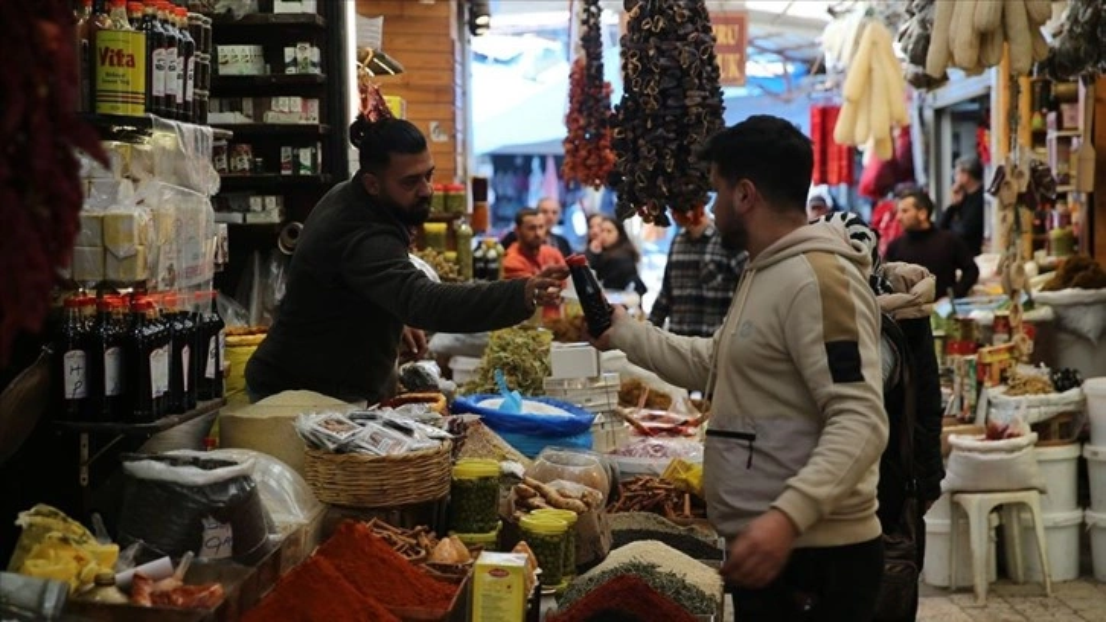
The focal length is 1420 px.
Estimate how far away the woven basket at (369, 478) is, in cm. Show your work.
Edges: (306, 479), (451, 473)
Physical size ≈ 37.8 cm
Apparent size = √((451 − 306)² + (479 − 473)²) = 145 px
Distance = focal length × physical size ÷ apparent size = 1420 × 37.8 ÷ 145 = 370.2 cm
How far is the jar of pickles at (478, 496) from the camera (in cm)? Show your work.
Edges: (477, 458), (472, 534)
Physical size ≈ 21.2 cm
Apparent size = √((477 − 472)² + (534 − 458)²) = 76 px
Distance = focal length × physical size ÷ apparent size = 1420 × 21.2 ÷ 76 = 396.1 cm
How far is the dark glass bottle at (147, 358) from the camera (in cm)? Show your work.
Edges: (147, 296), (142, 422)
Physical size ≈ 30.2 cm
Apparent size = √((147 − 142)² + (422 − 296)²) = 126 px
Distance = focal length × physical size ÷ apparent size = 1420 × 30.2 ÷ 126 = 340.3 cm
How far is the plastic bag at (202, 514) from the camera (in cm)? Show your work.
Edges: (117, 523), (269, 523)
Physical size ≈ 34.0 cm
Apparent size = 269 − 117 = 152 px
Distance = focal length × physical size ÷ apparent size = 1420 × 34.0 ÷ 152 = 317.6 cm
